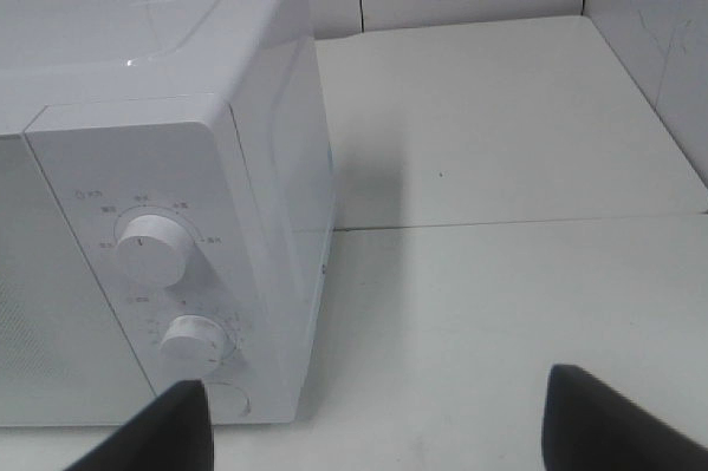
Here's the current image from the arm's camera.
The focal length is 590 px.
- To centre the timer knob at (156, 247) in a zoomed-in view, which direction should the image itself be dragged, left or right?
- right
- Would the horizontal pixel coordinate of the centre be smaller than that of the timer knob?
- no
